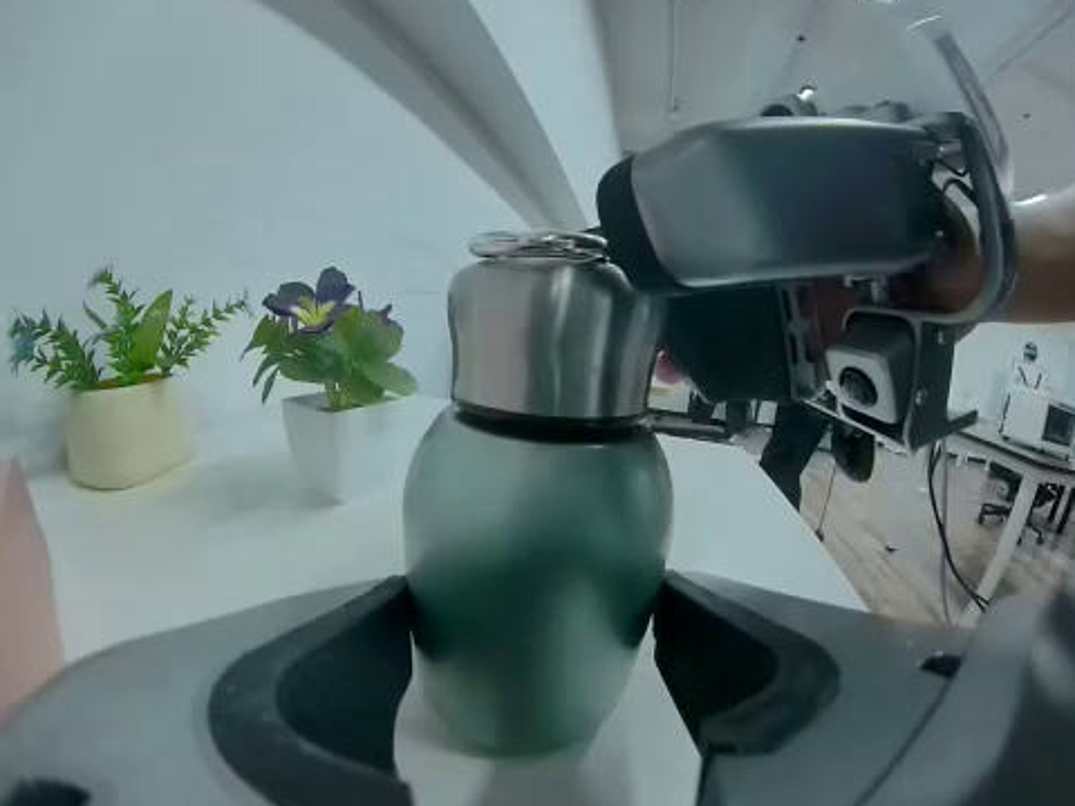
Relative to the camera, the steel lid sits at a depth of 6 cm.
The physical width of the steel lid comes out to 4 cm.
distance from the steel lid at (536, 325) to the green travel cup at (536, 583) is roughly 5 cm
